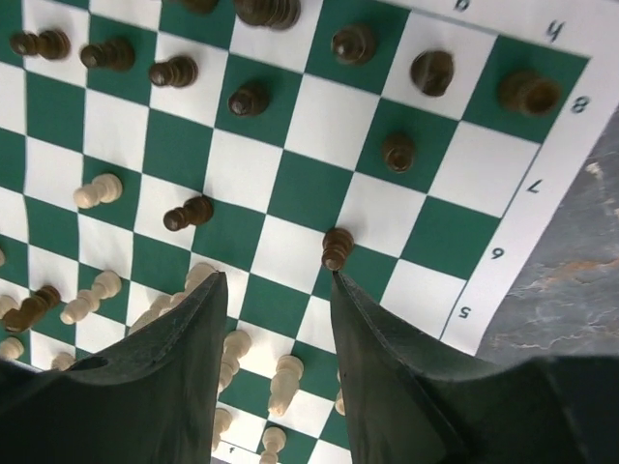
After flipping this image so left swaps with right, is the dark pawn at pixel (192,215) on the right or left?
right
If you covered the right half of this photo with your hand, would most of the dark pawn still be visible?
yes
